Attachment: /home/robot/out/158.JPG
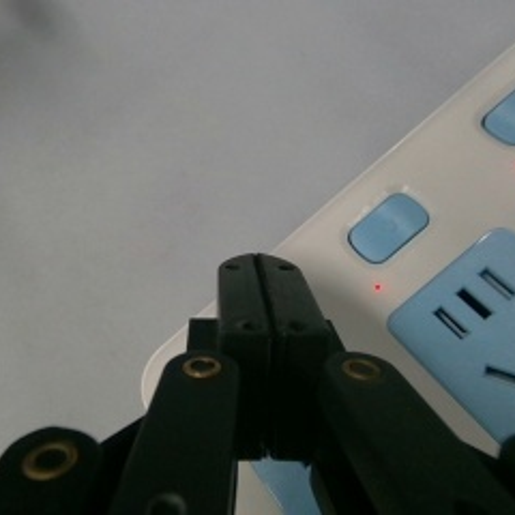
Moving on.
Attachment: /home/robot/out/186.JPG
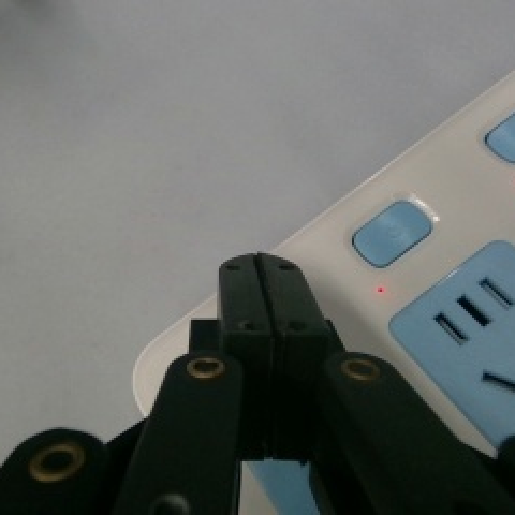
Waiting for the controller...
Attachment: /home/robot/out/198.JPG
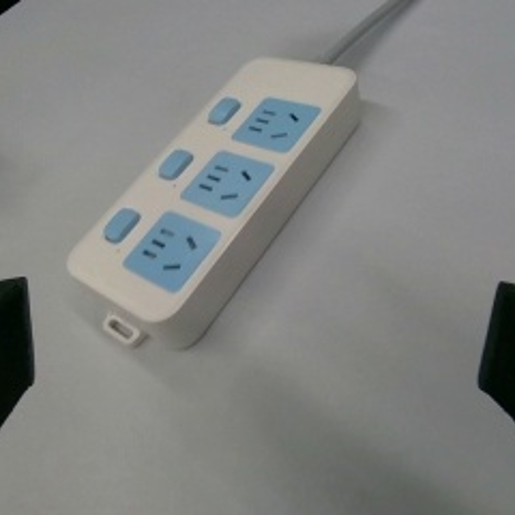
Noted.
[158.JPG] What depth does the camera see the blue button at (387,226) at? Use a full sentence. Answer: Along the camera's viewing axis, the blue button at (387,226) is 11.1 centimeters out.
